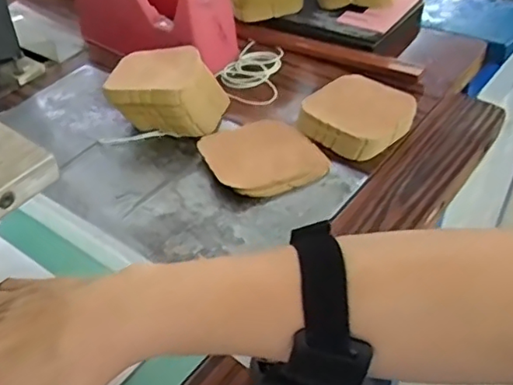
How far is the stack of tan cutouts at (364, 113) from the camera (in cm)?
51.5
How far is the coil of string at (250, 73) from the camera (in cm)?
61.3
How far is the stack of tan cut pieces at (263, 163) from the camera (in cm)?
49.4
